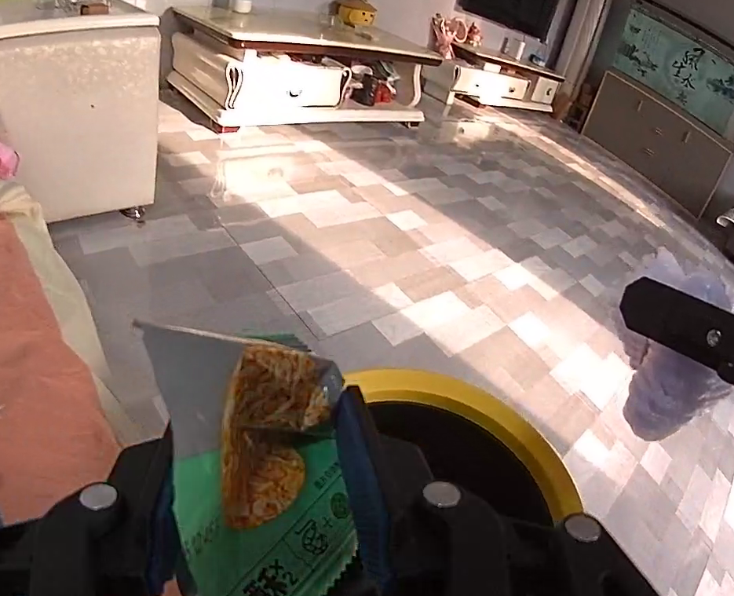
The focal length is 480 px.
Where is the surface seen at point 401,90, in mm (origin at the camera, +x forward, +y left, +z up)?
(2569, -234, 1163)

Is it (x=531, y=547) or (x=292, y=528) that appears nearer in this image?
(x=531, y=547)

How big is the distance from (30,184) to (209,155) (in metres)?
0.832

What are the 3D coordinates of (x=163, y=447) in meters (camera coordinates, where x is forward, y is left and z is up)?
(0.085, 0.038, -0.030)

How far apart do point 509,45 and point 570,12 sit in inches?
44.50

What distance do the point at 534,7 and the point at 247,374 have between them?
15.797ft

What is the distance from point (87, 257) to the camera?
1.114m

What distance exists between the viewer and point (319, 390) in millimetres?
111

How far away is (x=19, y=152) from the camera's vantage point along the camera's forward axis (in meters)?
0.911

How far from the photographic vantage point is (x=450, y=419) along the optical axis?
1.309 feet

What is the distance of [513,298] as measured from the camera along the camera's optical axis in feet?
5.249

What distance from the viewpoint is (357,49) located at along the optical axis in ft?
6.681

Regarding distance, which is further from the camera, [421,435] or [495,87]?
[495,87]

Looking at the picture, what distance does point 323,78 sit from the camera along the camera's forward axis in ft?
6.665

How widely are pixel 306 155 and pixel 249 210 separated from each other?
1.878 feet

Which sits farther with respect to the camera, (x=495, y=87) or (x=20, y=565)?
(x=495, y=87)

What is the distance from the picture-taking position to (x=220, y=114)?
1.836 meters

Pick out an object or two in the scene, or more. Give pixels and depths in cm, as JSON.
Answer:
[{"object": "low table", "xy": [307, 67], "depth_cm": 194.2}, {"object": "yellow-rimmed black bin", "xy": [542, 459], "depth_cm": 36.8}, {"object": "white nightstand", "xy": [71, 106], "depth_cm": 94.6}, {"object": "tiled floor", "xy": [385, 239], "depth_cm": 161.8}, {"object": "green noodle snack wrapper", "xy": [268, 459], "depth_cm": 10.1}]
